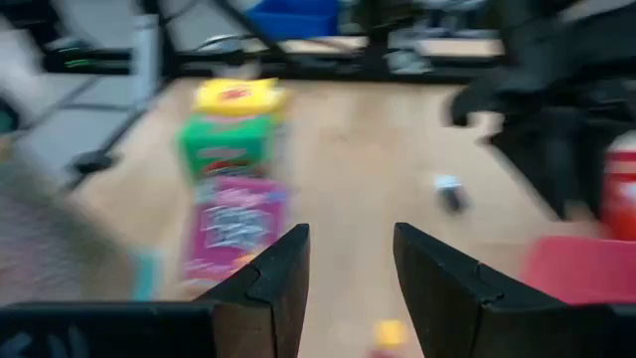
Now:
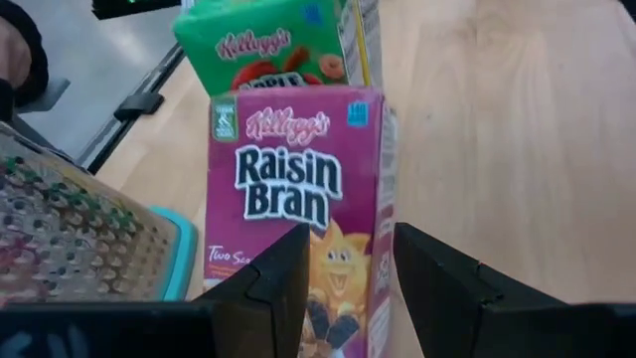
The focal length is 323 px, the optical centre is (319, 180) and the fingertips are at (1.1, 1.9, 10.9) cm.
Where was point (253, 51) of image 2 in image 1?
[221, 155]
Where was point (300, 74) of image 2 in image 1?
[246, 169]
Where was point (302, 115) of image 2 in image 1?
[249, 193]
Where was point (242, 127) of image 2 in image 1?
[214, 197]
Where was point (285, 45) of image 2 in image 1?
[241, 154]
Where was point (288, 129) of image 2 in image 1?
[241, 200]
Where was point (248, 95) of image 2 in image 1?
[220, 181]
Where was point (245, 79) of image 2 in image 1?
[212, 168]
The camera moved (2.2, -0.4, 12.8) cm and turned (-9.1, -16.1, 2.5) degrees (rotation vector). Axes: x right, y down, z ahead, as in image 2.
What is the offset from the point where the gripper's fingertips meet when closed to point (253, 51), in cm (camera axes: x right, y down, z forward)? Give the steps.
In image 1: (221, 155)
Lens distortion: small
With the camera's turn undone = (221, 155) rotated by (9.1, 16.1, -2.5) degrees = (312, 107)
Parallax in x = 312 - 253 = 59 px
Pixels from centre = 312 - 319 = -7 px
Depth = (focal length × move right - pixels from centre × move ahead) / parallax = (323 × 2.2 - (-7) × 12.8) / 59 = (710.6 - (-89.6)) / 59 = 800.2 / 59 = 13.6 cm
Right of the camera = (x - centre x) × depth / focal length = (253 - 319) × 13.6 / 323 = -2.8 cm
Down from the camera = (y - centre y) × depth / focal length = (51 - 180) × 13.6 / 323 = -5.4 cm
From the fingertips = (right, down, depth) - fingertips = (-2.8, -5.4, 13.6) - (1.1, 1.9, 10.9) = (-3.9, -7.3, 2.7) cm
Between the fingers? no
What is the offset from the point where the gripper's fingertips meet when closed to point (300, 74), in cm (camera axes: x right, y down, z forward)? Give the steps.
In image 1: (246, 169)
Lens distortion: small
With the camera's turn undone = (246, 169) rotated by (9.1, 16.1, -2.5) degrees = (336, 119)
Parallax in y = 119 - 74 = 45 px
Pixels from centre = 119 - 180 = -61 px
Depth = (focal length × move down - pixels from centre × move ahead) / parallax = (323 × (-0.4) - (-61) × 12.8) / 45 = (-129.2 - (-780.8)) / 45 = 651.6 / 45 = 14.5 cm
Right of the camera = (x - centre x) × depth / focal length = (300 - 319) × 14.5 / 323 = -0.9 cm
Down from the camera = (y - centre y) × depth / focal length = (74 - 180) × 14.5 / 323 = -4.8 cm
From the fingertips = (right, down, depth) - fingertips = (-0.9, -4.8, 14.5) - (1.1, 1.9, 10.9) = (-2.0, -6.7, 3.6) cm
Between the fingers? no
